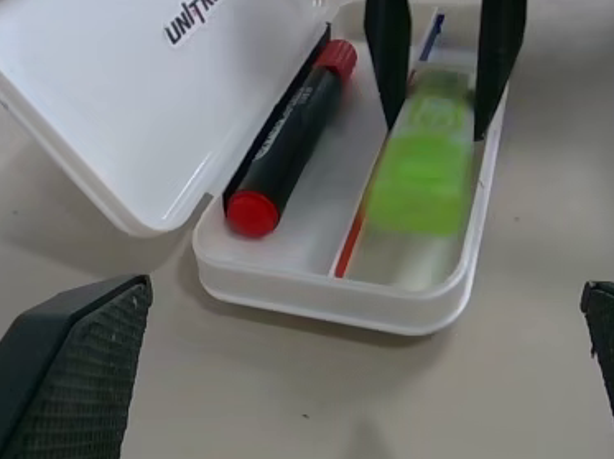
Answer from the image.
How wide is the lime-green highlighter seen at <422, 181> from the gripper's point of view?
2.8 centimeters

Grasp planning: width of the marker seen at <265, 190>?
1.7 centimeters

